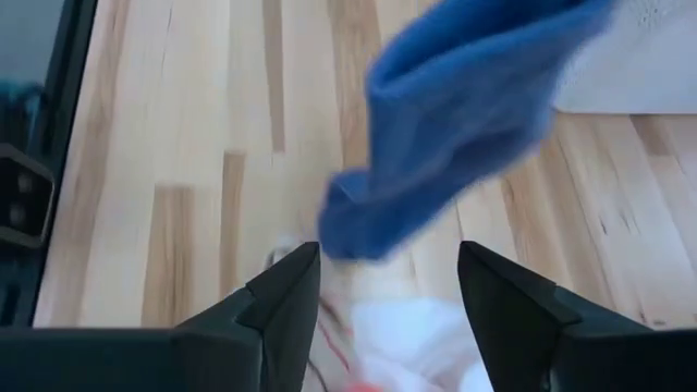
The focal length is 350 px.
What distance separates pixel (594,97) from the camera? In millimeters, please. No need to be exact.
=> 318 mm
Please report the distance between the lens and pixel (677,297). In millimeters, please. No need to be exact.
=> 297 mm
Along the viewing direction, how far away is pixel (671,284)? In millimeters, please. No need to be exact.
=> 301 mm
